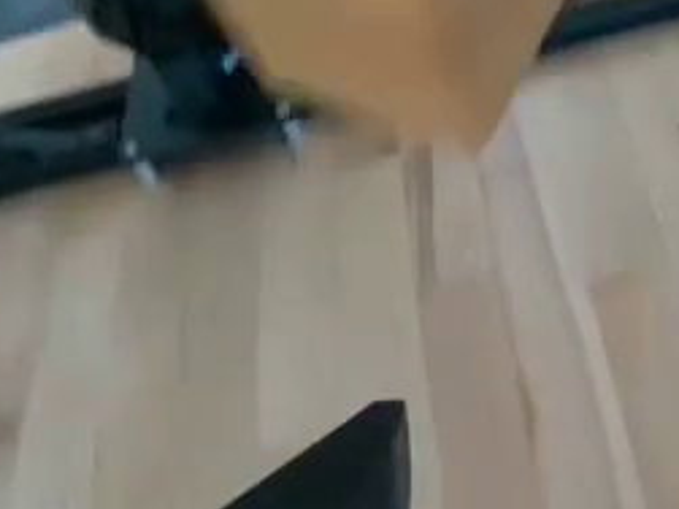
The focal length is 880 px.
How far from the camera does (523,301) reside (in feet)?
1.57

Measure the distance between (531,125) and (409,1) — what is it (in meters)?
0.50

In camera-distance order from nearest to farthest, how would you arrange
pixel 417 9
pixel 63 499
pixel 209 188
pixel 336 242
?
pixel 417 9, pixel 63 499, pixel 336 242, pixel 209 188

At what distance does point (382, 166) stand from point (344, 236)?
5.9 centimetres

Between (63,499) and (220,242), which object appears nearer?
(63,499)

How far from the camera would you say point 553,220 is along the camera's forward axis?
50.6 cm

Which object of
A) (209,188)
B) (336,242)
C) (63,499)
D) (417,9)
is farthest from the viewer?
(209,188)

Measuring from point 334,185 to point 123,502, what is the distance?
9.00 inches

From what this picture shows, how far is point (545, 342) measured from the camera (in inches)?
17.98

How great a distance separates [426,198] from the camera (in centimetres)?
55.1

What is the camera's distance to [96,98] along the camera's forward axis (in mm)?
700

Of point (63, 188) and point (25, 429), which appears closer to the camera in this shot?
point (25, 429)

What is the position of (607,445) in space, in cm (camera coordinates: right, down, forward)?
(12.9, 9.3, 40.8)

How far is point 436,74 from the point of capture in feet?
0.28

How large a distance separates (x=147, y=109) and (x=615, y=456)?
0.41m

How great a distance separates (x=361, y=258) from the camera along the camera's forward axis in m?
0.54

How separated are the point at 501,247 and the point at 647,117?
130 mm

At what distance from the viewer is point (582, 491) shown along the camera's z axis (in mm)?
399

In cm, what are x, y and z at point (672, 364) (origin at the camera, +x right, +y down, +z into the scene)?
(16.8, 5.5, 42.2)

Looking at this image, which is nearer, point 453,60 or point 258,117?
point 453,60

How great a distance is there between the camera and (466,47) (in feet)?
0.28

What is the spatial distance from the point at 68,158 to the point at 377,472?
615 millimetres

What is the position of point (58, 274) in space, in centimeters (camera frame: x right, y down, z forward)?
(-17.7, 1.4, 61.7)
